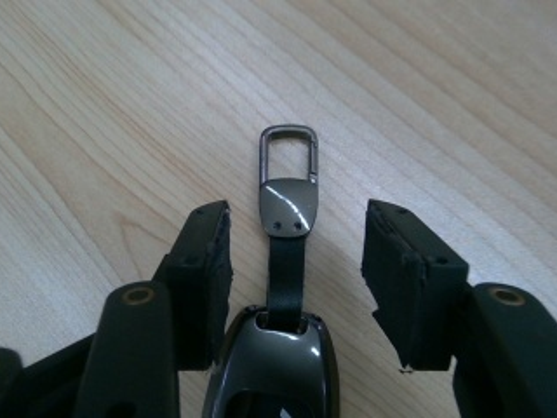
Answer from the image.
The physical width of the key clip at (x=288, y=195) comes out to 0.020m.
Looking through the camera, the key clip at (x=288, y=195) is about 0.131m away.
